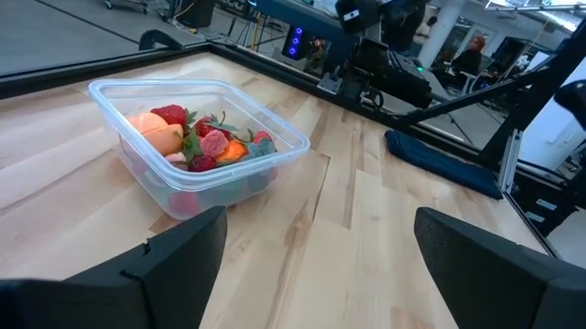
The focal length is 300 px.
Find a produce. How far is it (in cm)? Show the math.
Location: (203, 144)
Endpoints: (203, 153), (223, 134)
Size in the image = √((223 − 203)² + (153 − 134)²) = 28 px
Real size ≈ 2.9 cm
Distance from the camera = focal length × real size / size in the image = 300 × 2.9 / 28 = 31.1 cm
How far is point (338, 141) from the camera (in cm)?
53.6
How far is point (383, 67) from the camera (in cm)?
66.4
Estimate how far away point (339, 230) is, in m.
0.336
